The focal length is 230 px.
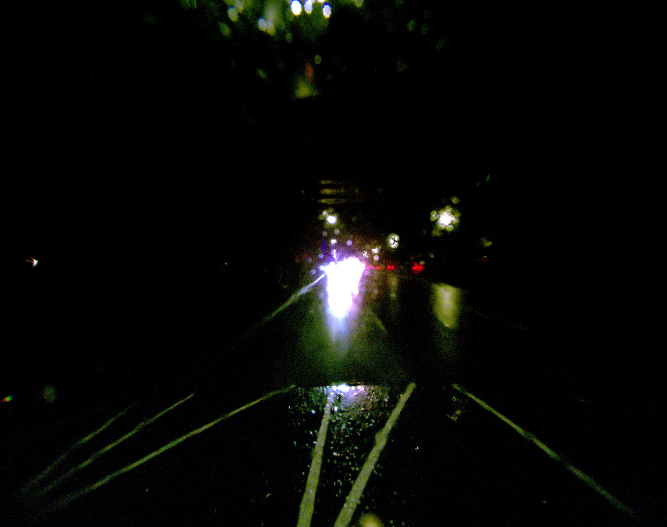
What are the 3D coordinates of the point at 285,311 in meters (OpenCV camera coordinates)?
(-1.78, 1.64, 8.40)

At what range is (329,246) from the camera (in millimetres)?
59140

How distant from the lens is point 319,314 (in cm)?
779

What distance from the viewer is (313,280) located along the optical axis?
21703 mm

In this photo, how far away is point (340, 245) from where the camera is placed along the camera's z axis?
189 feet

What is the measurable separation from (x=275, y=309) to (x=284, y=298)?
7.14 ft

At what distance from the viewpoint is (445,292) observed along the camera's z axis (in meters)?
12.1

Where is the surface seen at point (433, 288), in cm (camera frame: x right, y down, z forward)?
(598, 136, 1420)

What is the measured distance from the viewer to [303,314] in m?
7.73

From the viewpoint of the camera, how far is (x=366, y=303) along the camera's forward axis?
9732 mm

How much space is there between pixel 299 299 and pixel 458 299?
706 centimetres

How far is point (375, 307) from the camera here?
8.92 meters

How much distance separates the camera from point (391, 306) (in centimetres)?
909

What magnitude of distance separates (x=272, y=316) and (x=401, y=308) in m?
4.53

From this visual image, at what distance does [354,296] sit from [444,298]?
13.8 feet

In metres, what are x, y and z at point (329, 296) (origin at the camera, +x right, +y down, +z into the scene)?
(-0.26, 1.54, 12.06)
